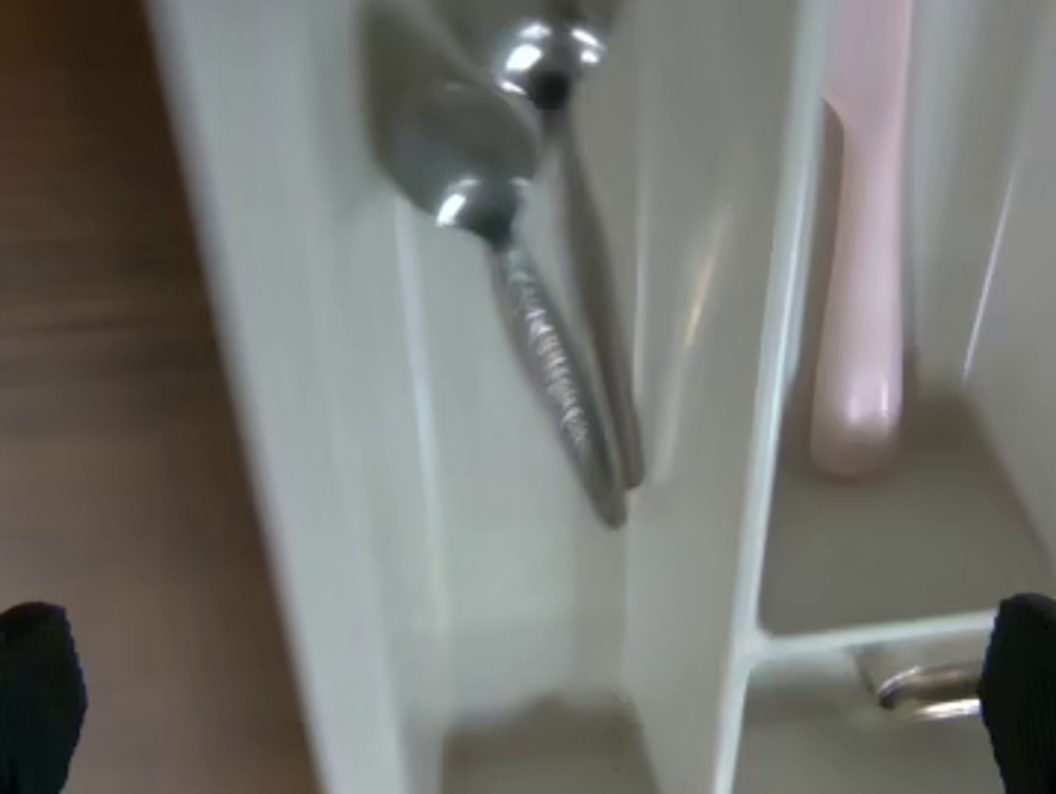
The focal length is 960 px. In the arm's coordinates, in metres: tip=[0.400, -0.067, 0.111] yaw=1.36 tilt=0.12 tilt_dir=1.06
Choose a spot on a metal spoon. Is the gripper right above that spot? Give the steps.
Metal spoon: at (461, 152)
Spot straight below the gripper: (472, 226)
Gap right in the image ≈ -0.001 m
Gap up in the image ≈ 0.015 m
Image right, in the arm's axes = (cos(yaw), sin(yaw)) = (cos(1.36), sin(1.36)) = (0.209, 0.978)
Image up, in the arm's axes = (-sin(yaw), cos(yaw)) = (-0.978, 0.209)
Move = gap right × image right + gap up × image up = -0.001 × (0.209, 0.978) + 0.015 × (-0.978, 0.209) = (-0.015, 0.002) m
New position = tip + move = (0.400, -0.067) + (-0.015, 0.002) = (0.385, -0.065) m
Distance to move = √((-0.015)² + 0.002²) = 0.015 m
Lined up (within 0.02 m)? 0.015 < 0.02, so yes
